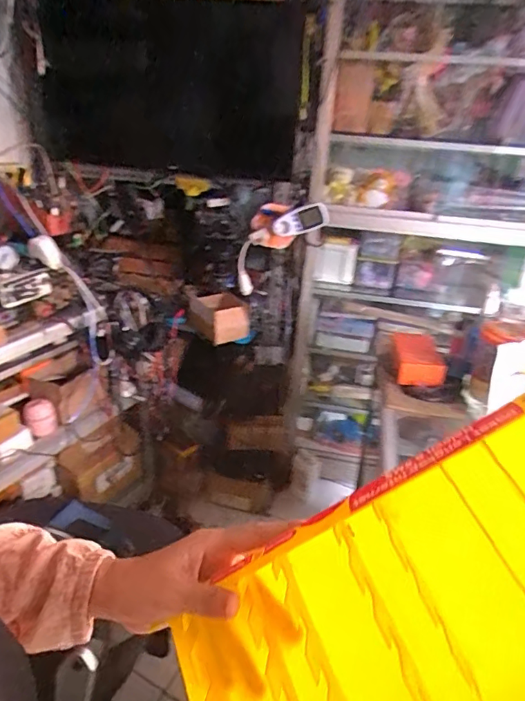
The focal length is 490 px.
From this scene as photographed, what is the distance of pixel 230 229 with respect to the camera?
60.71 inches

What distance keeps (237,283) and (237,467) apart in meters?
0.733

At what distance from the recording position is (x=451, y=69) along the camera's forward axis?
1514mm

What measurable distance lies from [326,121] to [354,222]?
0.339 metres

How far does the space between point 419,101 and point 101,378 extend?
55.88 inches

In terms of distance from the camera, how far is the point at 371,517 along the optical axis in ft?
1.099

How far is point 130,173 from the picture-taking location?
5.271 feet

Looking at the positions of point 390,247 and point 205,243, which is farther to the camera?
point 390,247

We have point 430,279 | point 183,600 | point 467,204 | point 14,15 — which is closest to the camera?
point 183,600

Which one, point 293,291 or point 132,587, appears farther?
point 293,291

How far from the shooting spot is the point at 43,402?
55.36 inches

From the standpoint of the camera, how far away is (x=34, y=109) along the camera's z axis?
1.558 m

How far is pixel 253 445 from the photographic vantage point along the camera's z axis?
74.06 inches

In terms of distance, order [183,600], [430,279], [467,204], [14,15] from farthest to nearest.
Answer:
[430,279] > [467,204] > [14,15] > [183,600]

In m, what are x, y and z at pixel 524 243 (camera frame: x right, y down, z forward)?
(0.878, -0.357, 1.629)

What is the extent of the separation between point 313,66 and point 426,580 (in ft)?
4.807

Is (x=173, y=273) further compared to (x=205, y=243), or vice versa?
(x=173, y=273)

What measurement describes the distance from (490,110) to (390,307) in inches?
28.86

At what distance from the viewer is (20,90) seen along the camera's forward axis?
4.874 ft

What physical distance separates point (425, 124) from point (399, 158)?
25.9cm

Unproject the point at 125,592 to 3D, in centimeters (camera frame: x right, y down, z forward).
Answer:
(-10.0, 17.7, 35.7)

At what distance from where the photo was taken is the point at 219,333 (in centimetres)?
162.4

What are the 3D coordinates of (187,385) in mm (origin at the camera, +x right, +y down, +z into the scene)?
(-296, 138, 1925)
